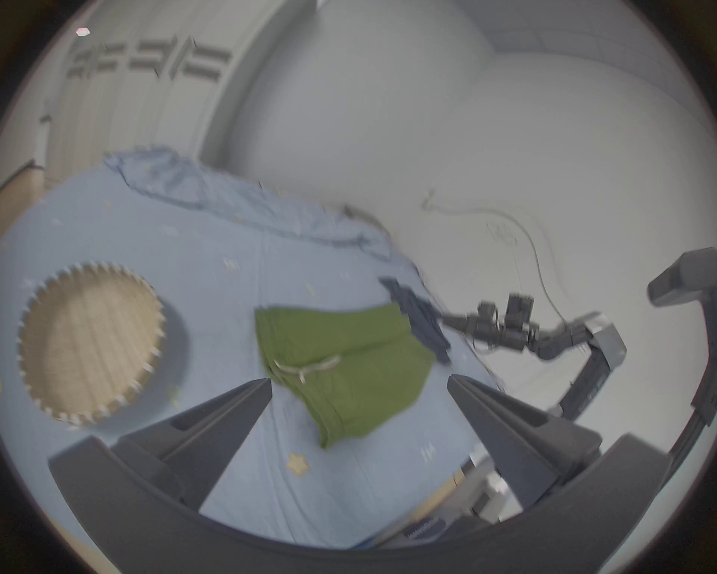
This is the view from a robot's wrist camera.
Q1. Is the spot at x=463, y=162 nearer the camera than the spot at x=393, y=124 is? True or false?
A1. True.

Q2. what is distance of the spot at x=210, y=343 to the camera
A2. 29 centimeters.

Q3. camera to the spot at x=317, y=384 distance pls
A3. 30 centimeters.

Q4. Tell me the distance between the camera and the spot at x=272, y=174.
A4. 138 centimeters.

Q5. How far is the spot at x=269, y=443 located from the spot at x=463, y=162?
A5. 176 centimeters.

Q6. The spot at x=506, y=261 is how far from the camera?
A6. 86 centimeters.

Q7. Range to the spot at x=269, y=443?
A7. 23 centimeters.

